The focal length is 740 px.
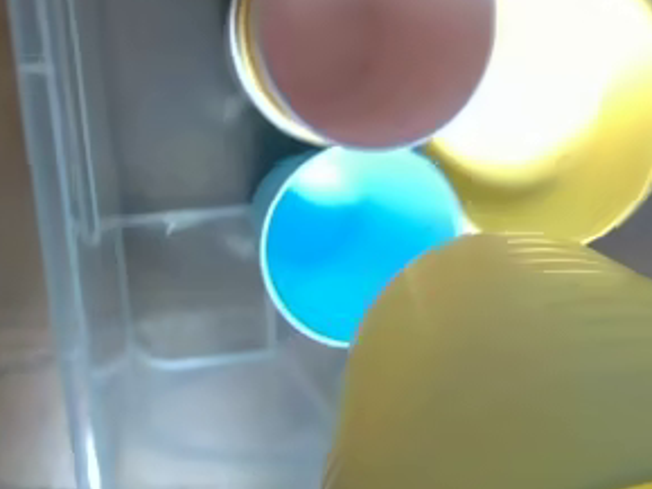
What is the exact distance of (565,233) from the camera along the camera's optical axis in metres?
0.328

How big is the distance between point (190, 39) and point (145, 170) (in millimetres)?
61

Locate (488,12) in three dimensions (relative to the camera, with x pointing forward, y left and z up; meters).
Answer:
(0.222, -0.048, 0.068)

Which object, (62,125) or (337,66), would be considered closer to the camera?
(337,66)

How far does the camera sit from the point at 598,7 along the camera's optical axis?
327 mm

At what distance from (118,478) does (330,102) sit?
0.239m

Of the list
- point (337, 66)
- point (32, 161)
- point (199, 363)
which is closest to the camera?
point (337, 66)

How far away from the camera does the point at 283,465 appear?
0.382 metres

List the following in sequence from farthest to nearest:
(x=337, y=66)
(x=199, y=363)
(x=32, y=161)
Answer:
(x=199, y=363) → (x=32, y=161) → (x=337, y=66)

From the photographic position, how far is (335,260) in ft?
1.095

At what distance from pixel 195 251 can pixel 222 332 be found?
0.043m

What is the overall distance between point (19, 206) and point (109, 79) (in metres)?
0.069

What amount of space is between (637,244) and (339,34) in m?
0.269

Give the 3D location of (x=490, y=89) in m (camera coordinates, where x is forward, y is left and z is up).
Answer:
(0.350, -0.076, 0.072)

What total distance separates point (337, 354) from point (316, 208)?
83 millimetres

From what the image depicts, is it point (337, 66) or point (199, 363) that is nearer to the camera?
point (337, 66)

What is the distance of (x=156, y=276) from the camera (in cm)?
34.4

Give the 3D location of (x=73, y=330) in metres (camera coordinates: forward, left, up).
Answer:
(0.339, 0.119, -0.040)

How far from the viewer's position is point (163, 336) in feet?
1.150

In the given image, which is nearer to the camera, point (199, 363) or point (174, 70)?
point (174, 70)

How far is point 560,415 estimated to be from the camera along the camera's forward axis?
7.5 centimetres

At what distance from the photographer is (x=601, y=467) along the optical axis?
6.4 cm

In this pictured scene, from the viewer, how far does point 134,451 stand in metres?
0.358
